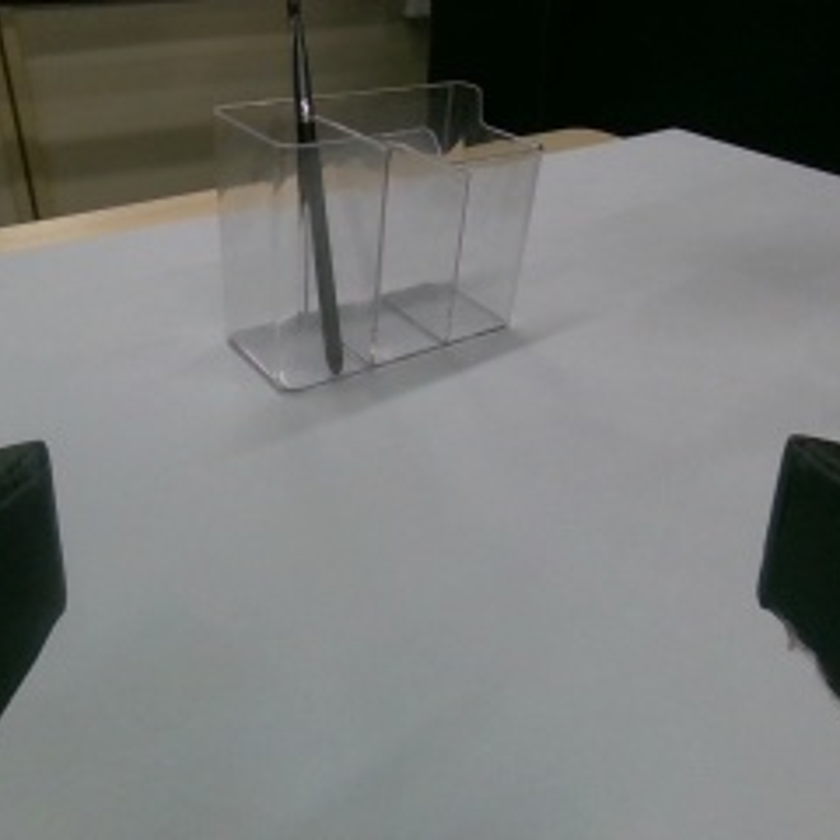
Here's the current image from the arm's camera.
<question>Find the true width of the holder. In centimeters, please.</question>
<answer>~13.5 cm</answer>
